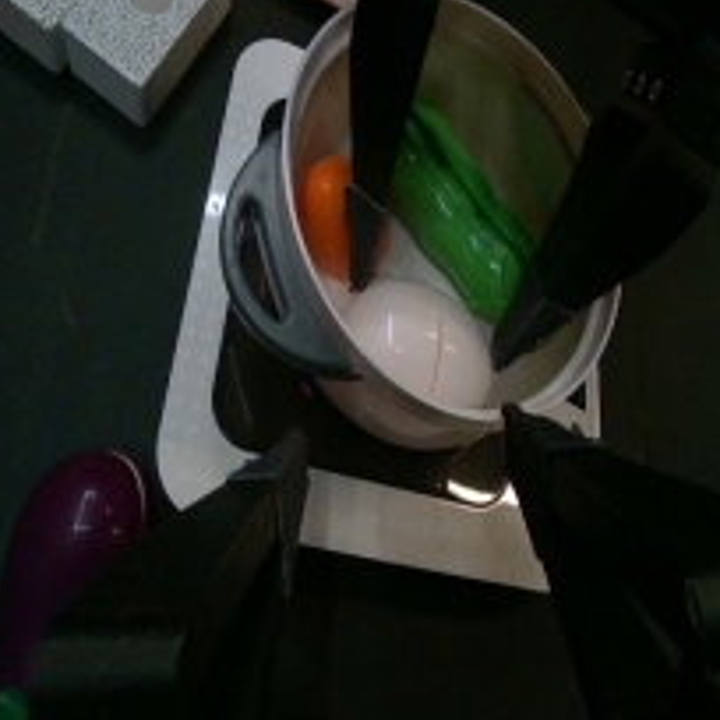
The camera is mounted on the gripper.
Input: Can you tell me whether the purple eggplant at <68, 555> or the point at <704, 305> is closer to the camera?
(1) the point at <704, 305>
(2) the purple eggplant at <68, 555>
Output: (2)
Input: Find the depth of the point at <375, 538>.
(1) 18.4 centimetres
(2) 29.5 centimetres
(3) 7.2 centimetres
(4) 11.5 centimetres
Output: (1)
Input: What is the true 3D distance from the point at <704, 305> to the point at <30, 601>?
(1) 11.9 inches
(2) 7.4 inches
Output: (1)
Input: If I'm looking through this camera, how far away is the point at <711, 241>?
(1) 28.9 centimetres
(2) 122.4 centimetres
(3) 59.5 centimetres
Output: (1)
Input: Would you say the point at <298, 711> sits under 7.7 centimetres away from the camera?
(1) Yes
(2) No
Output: (2)
